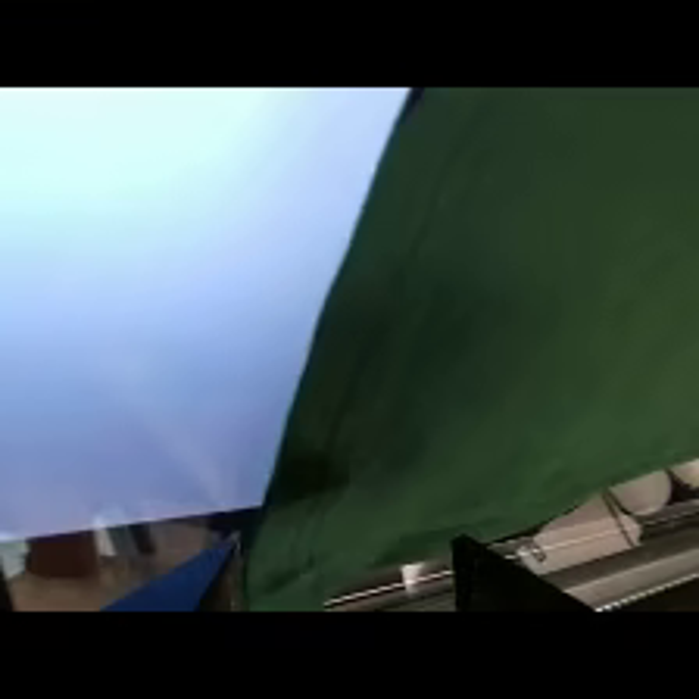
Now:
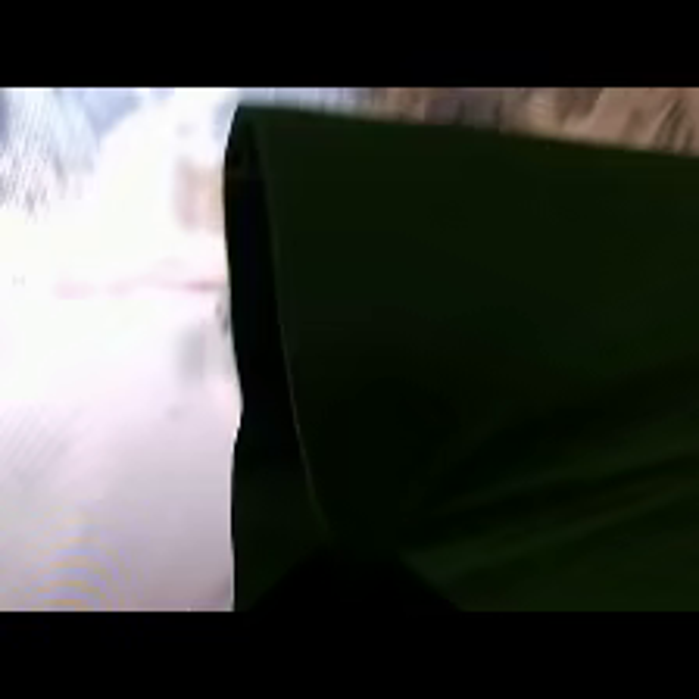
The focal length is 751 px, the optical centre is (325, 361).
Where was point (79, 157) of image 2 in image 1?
out of view
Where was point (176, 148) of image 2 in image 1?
out of view
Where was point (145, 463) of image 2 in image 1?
out of view
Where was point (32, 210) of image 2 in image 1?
out of view
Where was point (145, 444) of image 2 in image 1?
out of view
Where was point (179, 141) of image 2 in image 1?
out of view
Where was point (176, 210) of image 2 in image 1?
out of view
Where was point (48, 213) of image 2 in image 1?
out of view
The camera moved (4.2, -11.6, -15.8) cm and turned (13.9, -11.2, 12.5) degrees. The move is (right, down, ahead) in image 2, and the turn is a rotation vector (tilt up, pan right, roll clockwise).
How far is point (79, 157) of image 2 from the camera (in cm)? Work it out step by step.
In image 1: out of view, so can't triangulate
Depth by eye ≈ 19.4 cm
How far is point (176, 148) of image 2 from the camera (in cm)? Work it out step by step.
In image 1: out of view, so can't triangulate
Depth by eye ≈ 20.4 cm
